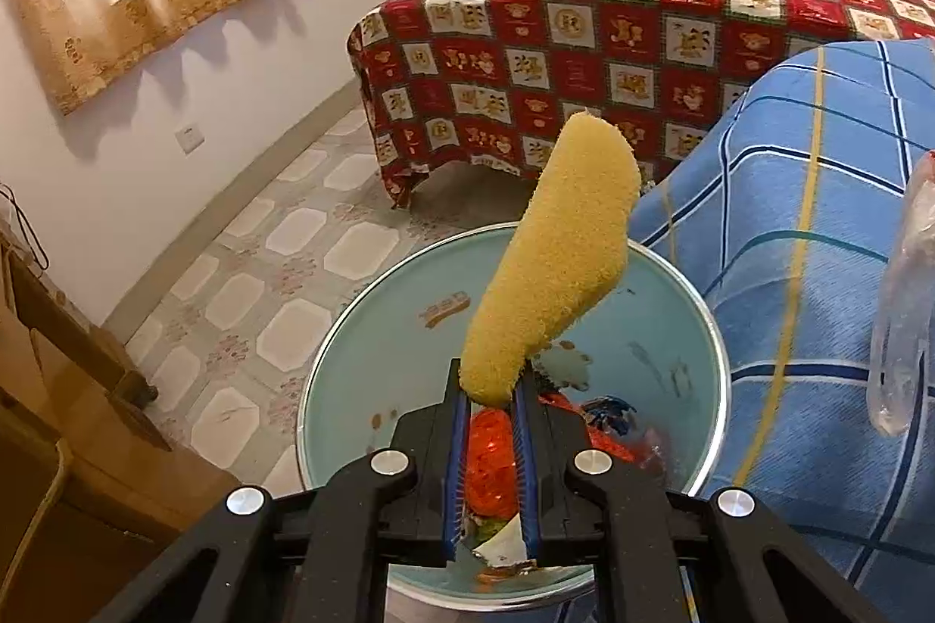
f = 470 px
Which side of the frame, right or left, is free of the red patterned cover at 637,15?
=> left
To slip past the red patterned cover at 637,15 without contact, should the gripper travel along the left or right part of the frame?
=> left
